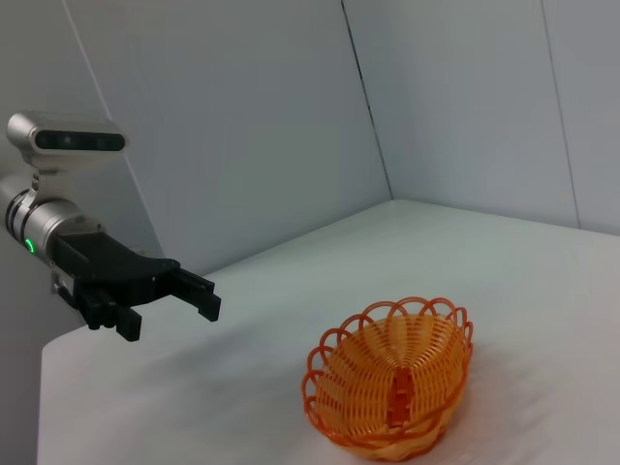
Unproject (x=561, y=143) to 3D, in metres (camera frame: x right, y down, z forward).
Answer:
(0.262, -0.096, 0.633)

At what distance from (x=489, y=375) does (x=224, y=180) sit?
0.569 meters

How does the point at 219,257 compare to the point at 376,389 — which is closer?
the point at 376,389

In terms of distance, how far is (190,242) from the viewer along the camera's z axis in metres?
0.908

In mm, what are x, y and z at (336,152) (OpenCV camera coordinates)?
(33, -134, 968)

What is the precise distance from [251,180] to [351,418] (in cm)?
55.2

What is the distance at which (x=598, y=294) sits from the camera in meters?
0.513

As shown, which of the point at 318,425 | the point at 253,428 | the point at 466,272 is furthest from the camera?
the point at 466,272

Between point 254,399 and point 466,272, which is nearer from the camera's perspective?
point 254,399

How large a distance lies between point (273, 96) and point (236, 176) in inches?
5.40

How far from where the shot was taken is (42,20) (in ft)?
3.166

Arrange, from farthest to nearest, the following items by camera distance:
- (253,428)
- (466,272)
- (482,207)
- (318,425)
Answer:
(482,207)
(466,272)
(253,428)
(318,425)

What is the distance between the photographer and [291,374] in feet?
1.760

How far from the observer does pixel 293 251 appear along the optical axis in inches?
35.38

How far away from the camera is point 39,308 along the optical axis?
107.1 centimetres

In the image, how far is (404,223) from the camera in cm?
86.7

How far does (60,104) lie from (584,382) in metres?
0.912

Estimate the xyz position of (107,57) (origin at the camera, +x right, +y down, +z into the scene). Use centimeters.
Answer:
(-28.9, -24.3, 81.6)

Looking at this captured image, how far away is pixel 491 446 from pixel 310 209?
2.073ft

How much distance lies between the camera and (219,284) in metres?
0.846

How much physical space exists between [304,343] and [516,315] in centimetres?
20.3

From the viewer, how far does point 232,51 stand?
2.868ft
